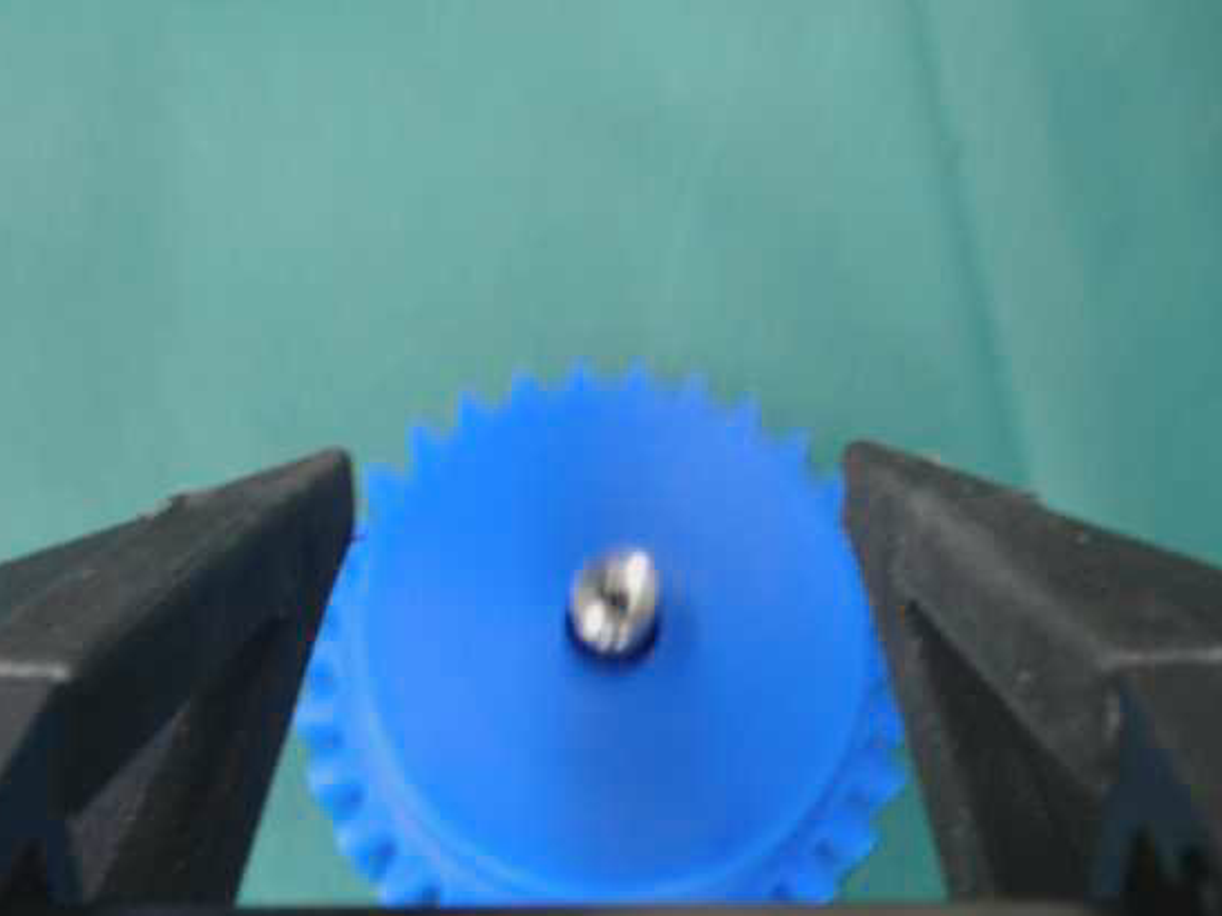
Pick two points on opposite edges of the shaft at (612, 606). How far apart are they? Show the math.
Actual span ≈ 1.1 cm
Edges: (568, 606), (655, 606)
Span in pixels = 655 - 568 = 87 px
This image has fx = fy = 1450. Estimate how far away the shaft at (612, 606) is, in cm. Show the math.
Distance from the camera = focal length × actual span / span in pixels = 1450 × 1.1 / 87 = 18.3 cm
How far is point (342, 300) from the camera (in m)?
0.239
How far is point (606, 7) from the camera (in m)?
0.262
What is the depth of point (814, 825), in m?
0.176
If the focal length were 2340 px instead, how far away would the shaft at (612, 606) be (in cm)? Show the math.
Distance from the camera = focal length × actual span / span in pixels = 2340 × 1.1 / 87 = 29.6 cm
